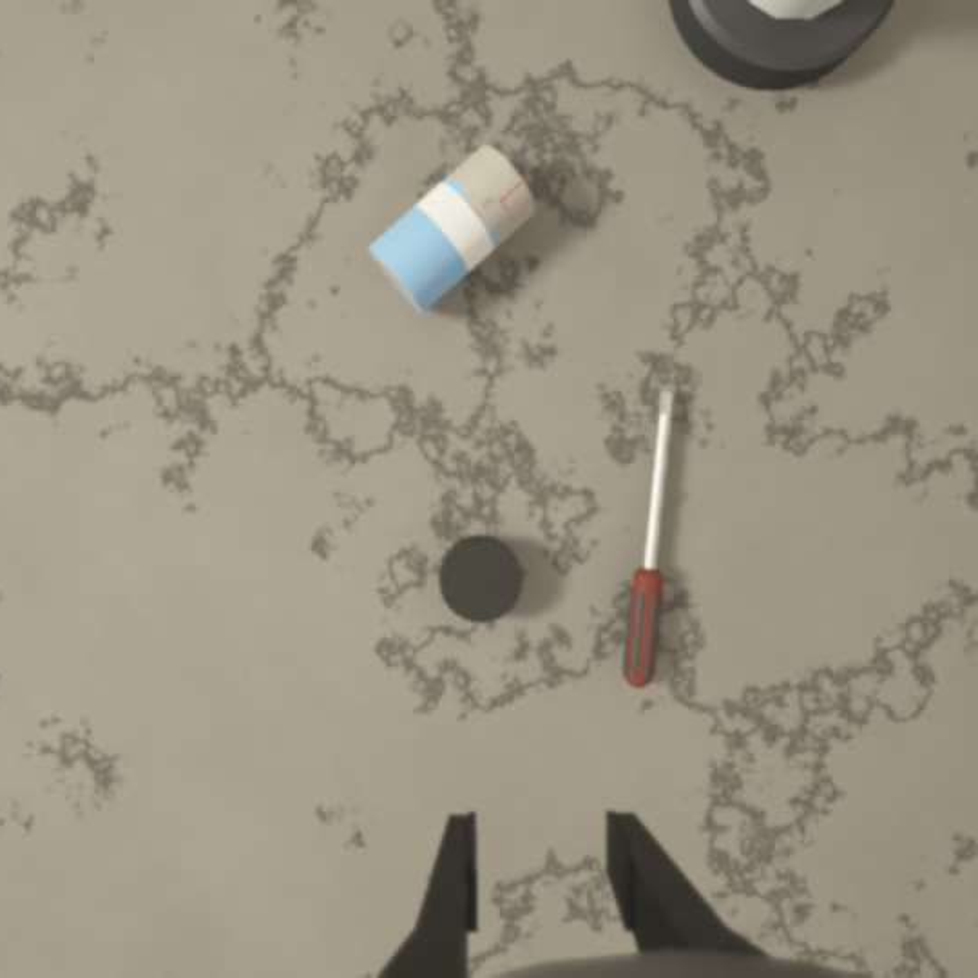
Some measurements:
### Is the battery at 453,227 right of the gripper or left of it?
left

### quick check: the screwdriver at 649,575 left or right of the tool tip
right

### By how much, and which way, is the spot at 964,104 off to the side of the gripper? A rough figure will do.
right 20 cm

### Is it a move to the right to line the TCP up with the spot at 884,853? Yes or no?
yes

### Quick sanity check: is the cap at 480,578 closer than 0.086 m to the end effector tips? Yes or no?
no

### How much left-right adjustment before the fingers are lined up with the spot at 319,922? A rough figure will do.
left 8 cm

